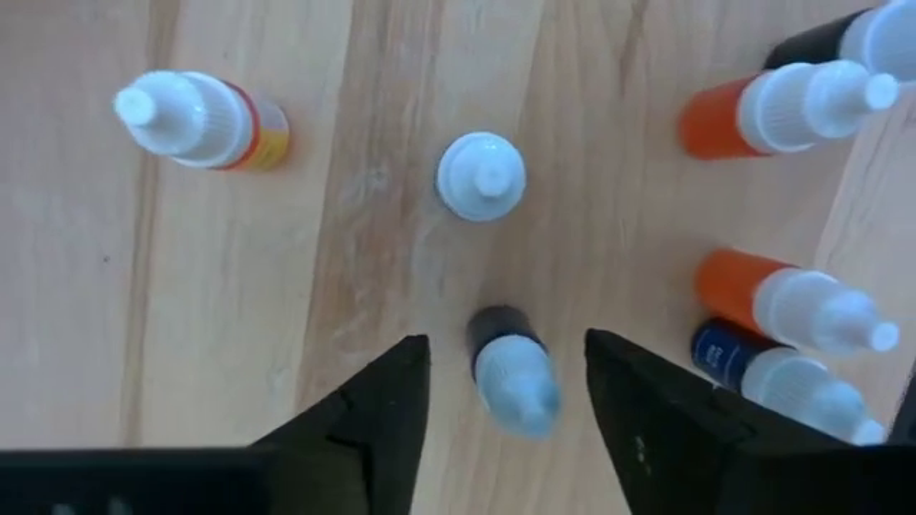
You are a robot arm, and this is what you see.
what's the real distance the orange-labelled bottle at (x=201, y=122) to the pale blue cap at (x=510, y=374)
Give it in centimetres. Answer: Roughly 7.1 cm
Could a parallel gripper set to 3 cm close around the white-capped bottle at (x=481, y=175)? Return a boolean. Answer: True
